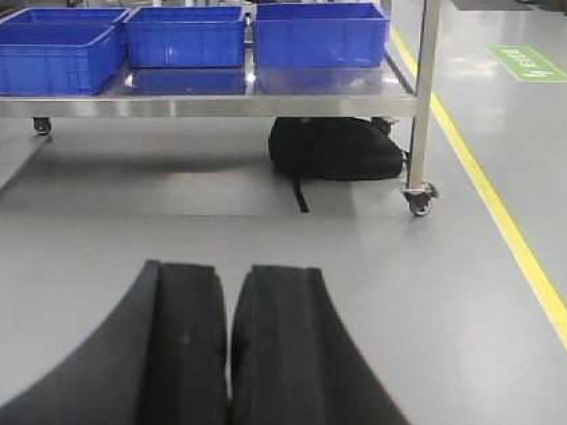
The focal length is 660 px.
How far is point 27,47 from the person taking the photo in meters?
1.90

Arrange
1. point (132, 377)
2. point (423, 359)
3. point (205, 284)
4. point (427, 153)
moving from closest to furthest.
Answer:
1. point (132, 377)
2. point (205, 284)
3. point (423, 359)
4. point (427, 153)

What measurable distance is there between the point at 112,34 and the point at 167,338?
2151 mm

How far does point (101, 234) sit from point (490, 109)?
1880mm

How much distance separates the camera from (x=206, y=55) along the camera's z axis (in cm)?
223.0

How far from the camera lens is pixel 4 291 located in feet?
5.49

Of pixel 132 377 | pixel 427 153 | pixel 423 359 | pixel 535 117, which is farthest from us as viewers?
pixel 535 117

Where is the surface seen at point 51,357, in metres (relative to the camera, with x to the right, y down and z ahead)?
(-0.510, 0.321, 1.467)

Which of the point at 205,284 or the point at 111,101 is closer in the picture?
the point at 205,284

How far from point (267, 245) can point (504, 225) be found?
2.349ft

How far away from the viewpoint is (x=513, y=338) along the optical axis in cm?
160.4

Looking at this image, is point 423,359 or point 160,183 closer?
point 423,359

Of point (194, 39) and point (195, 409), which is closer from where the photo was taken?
point (195, 409)

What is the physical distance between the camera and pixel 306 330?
0.307ft

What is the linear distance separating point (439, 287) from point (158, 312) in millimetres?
1737

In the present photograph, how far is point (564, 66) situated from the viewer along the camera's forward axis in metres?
3.68

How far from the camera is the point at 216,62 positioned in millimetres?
2240

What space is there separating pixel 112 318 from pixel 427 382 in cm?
143.6

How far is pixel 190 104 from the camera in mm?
1915

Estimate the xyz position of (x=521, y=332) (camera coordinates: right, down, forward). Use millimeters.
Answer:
(538, 271, 1622)

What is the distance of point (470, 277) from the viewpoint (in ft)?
5.97

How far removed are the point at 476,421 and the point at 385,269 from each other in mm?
533

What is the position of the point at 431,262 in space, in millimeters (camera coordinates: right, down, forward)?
(397, 134, 1876)
